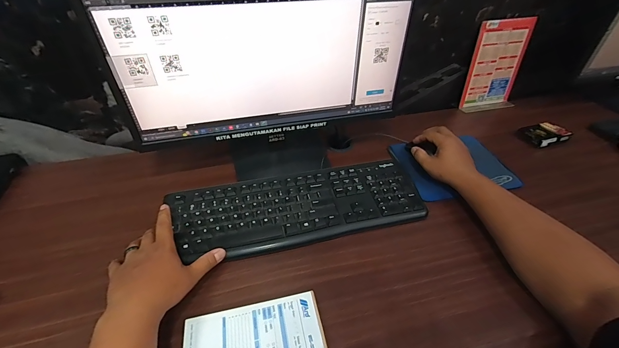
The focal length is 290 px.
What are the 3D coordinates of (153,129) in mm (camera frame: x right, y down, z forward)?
(-268, -77, 500)

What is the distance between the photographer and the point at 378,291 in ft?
1.337

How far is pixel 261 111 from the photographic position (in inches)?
21.03

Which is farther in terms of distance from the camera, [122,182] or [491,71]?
[491,71]

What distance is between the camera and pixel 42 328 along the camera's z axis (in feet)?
1.216

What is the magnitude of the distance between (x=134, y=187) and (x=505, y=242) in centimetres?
65.2

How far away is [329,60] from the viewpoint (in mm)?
515

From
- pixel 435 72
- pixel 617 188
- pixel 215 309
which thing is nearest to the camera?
pixel 215 309

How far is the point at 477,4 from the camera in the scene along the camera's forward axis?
0.639 m

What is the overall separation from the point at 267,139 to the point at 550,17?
77.9 cm

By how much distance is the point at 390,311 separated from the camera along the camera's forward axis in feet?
1.279

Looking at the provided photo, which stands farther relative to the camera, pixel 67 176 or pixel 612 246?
pixel 67 176

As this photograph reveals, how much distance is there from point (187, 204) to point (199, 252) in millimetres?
105

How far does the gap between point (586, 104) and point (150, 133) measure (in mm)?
1082

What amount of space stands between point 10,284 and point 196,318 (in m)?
0.286

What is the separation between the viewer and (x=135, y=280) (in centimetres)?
33.6

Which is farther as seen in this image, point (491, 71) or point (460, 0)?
point (491, 71)

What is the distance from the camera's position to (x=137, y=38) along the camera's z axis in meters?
0.411

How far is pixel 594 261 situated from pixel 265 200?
449 millimetres

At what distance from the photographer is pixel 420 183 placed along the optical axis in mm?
564

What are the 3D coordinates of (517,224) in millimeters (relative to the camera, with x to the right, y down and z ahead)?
(306, 75, 426)

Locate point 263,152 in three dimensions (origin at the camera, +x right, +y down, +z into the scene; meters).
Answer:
(-0.096, -0.046, 0.612)

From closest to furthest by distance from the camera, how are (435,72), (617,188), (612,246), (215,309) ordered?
(215,309)
(612,246)
(617,188)
(435,72)
